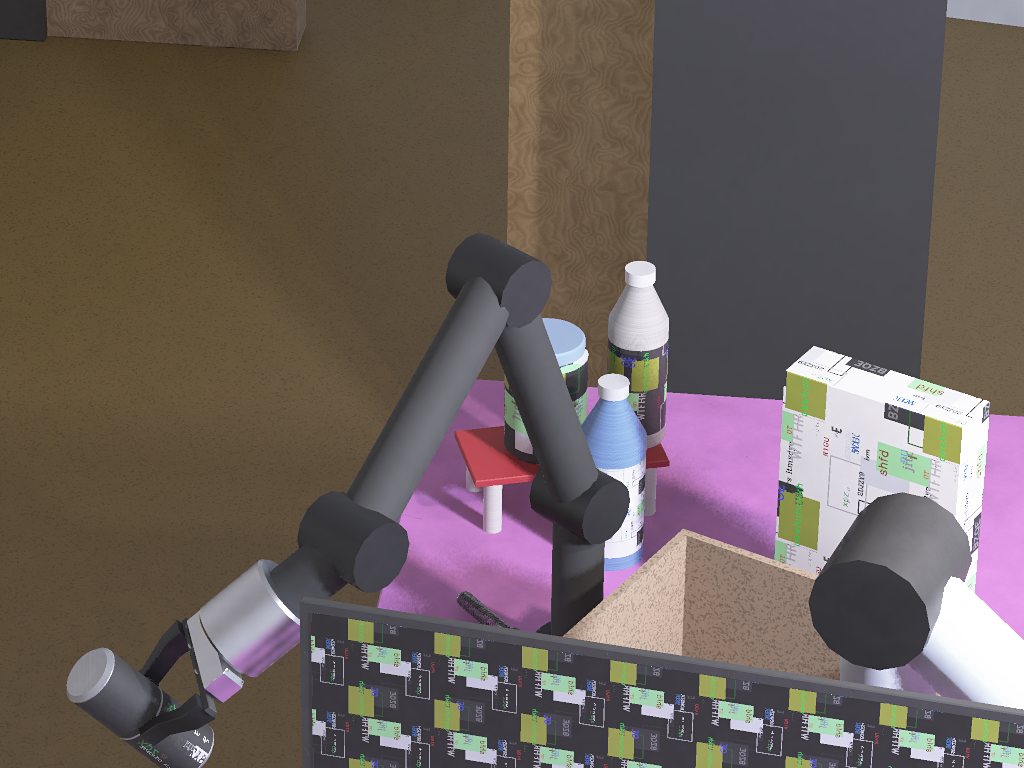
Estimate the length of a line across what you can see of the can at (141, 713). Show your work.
Real size: about 14.0 cm
Edge pixels: (75, 664), (205, 761)
Apparent size = sqrt((205 - 75)^2 + (761 - 664)^2) = 162 px
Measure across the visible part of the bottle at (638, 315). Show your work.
Real size: about 15.5 cm
Edge pixels: (635, 413), (640, 261)
Apparent size = sqrt((640 - 635)^2 + (413 - 261)^2) = 152 px
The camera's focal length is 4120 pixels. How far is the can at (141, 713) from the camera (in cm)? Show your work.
Depth = focal length * real size / apparent size = 4120 * 14.0 / 162 = 356.0 cm
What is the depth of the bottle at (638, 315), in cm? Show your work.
Depth = focal length * real size / apparent size = 4120 * 15.5 / 152 = 420.1 cm
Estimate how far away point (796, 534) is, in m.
3.830
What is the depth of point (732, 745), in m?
3.119
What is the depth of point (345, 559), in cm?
336.3
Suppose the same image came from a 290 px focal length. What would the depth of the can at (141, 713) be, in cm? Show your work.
Depth = focal length * real size / apparent size = 290 * 14.0 / 162 = 25.1 cm
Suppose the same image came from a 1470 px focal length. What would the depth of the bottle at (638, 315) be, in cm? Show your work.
Depth = focal length * real size / apparent size = 1470 * 15.5 / 152 = 149.9 cm
